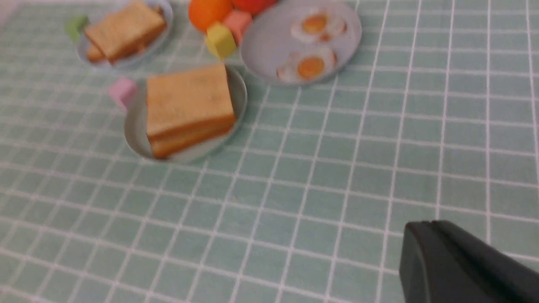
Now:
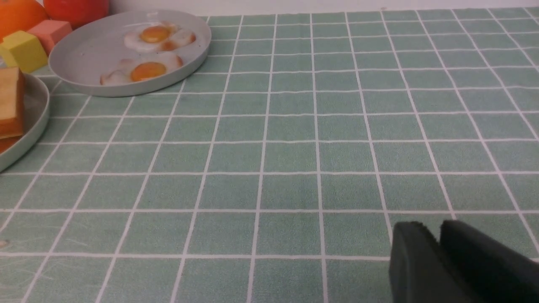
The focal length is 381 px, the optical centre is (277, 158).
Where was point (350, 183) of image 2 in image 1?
[463, 186]
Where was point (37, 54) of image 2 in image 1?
[230, 45]
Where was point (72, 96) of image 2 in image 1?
[257, 84]
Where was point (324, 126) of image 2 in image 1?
[450, 131]
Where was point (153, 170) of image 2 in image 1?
[318, 155]
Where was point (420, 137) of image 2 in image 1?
[532, 150]
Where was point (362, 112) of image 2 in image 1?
[485, 120]
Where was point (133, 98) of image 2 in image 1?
[299, 90]
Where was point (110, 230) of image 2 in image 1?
[294, 198]
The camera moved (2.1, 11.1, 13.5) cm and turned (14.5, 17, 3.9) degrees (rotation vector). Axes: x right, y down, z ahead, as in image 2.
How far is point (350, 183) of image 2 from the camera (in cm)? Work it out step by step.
In image 1: (463, 186)
Lens distortion: small
Corrected for the turn = (463, 186) rotated by (-14.5, -17, -3.9) degrees = (347, 271)
Disparity in y = 271 - 183 = 88 px
Pixels from centre = 271 - 158 = 113 px
Depth = (focal length * move down - pixels from centre * move ahead) / disparity = (381 * 11.1 - 113 * 13.5) / 88 = (4229.1 - 1525.5) / 88 = 2703.6 / 88 = 30.7 cm
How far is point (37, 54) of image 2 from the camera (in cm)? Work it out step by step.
In image 1: (230, 45)
Lens distortion: small
Corrected for the turn = (230, 45) rotated by (-14.5, -17, -3.9) degrees = (107, 147)
Disparity in y = 147 - 54 = 93 px
Pixels from centre = 147 - 158 = -11 px
Depth = (focal length * move down - pixels from centre * move ahead) / disparity = (381 * 11.1 - (-11) * 13.5) / 93 = (4229.1 - (-148.5)) / 93 = 4377.6 / 93 = 47.1 cm
